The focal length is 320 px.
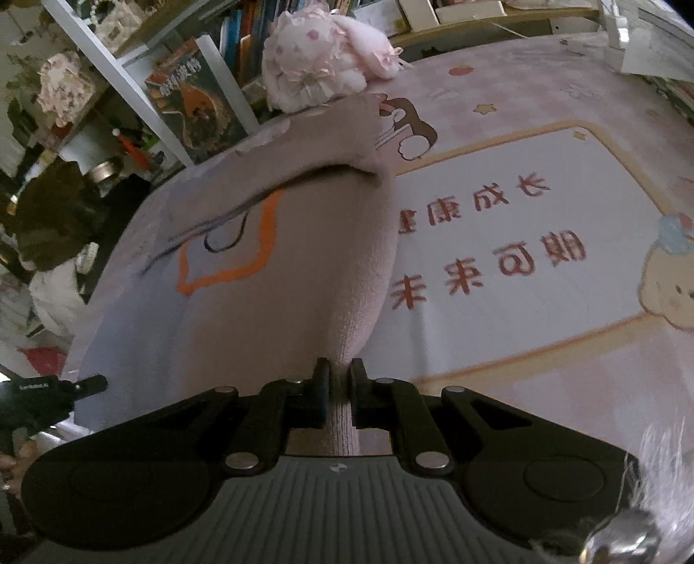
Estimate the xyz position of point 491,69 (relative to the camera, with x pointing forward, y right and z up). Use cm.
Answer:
(33.2, 21.4, 30.2)

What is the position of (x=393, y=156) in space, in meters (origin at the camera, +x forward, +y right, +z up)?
(0.305, 0.058, 0.134)

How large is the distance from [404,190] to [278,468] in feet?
0.838

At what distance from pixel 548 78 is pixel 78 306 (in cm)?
95.7

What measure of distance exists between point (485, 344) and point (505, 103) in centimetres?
27.8

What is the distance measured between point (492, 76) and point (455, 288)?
1.086 ft

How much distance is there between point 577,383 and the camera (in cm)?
12.9

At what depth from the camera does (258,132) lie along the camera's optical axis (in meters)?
0.537

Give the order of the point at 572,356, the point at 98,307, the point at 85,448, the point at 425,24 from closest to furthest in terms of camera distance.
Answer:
the point at 85,448
the point at 572,356
the point at 425,24
the point at 98,307

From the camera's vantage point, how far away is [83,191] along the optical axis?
61.4cm

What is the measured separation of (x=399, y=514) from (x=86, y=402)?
14.73 inches

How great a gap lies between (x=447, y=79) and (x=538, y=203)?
0.281m

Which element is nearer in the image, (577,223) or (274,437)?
(274,437)

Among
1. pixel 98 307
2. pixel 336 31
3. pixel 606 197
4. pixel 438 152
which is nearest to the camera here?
pixel 606 197

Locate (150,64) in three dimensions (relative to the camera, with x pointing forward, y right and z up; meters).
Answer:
(0.556, -0.456, 0.552)

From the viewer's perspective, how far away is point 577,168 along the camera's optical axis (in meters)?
0.193

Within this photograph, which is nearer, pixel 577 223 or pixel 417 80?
pixel 577 223

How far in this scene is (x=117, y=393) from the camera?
0.813 ft

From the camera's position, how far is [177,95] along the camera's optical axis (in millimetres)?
498

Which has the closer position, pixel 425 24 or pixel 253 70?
pixel 425 24

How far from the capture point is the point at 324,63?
0.406 meters

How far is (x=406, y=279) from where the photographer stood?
0.217m

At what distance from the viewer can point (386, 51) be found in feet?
1.303
